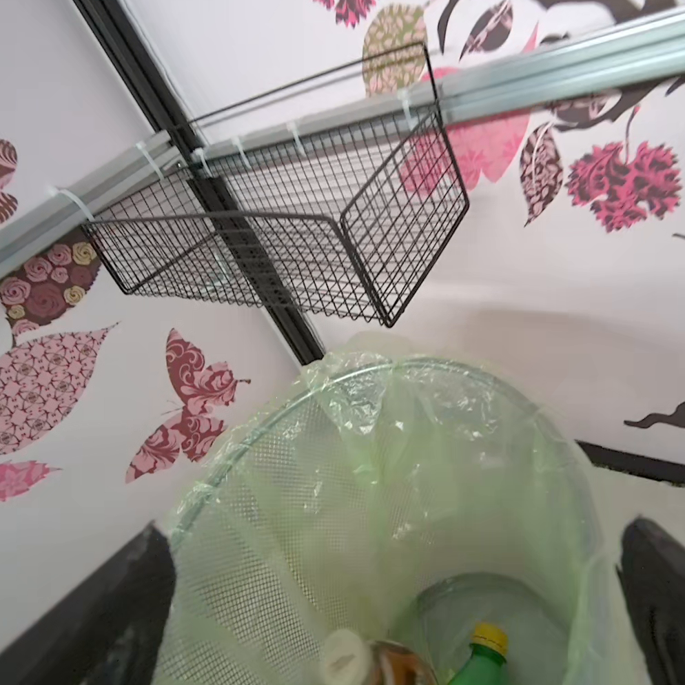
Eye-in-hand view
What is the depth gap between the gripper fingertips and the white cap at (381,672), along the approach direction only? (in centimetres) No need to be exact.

Roughly 13 cm.

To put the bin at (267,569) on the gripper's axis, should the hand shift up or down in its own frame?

You'd move down.

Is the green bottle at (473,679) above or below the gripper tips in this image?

The green bottle at (473,679) appears below the gripper tips in the image.

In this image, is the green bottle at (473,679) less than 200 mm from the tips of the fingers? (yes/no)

no

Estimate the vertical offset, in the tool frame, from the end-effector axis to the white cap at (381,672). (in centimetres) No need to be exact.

It's 31 cm down.

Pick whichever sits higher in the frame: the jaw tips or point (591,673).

The jaw tips are higher in the frame.

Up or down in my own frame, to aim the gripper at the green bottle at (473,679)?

Move the gripper down.

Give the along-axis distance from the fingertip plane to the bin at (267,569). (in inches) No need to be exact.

It's 6 in.

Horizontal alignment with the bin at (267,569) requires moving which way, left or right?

Left, as far as I can tell.

